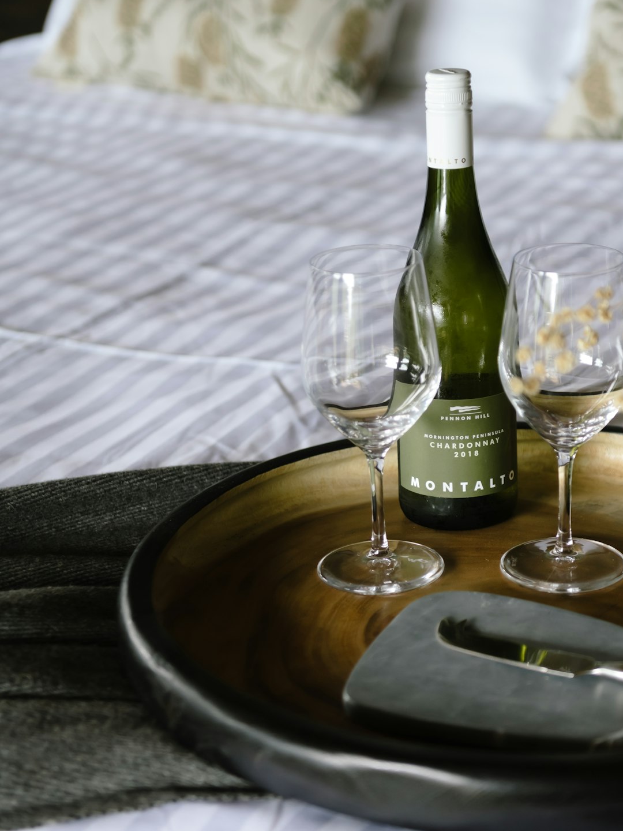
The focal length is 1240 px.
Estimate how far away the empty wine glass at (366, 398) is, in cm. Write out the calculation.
Edge pixels: (363, 246), (388, 594)
Physical size ~ 22.5 cm
Size in the image = sqrt((388 - 363)**2 + (594 - 246)**2) = 349 px
Depth = focal length * physical size / size in the image = 1240 * 22.5 / 349 = 79.9 cm
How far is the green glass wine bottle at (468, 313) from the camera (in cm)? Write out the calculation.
Edge pixels: (456, 69), (456, 529)
Physical size ~ 32.9 cm
Size in the image = 529 - 69 = 460 px
Depth = focal length * physical size / size in the image = 1240 * 32.9 / 460 = 88.7 cm
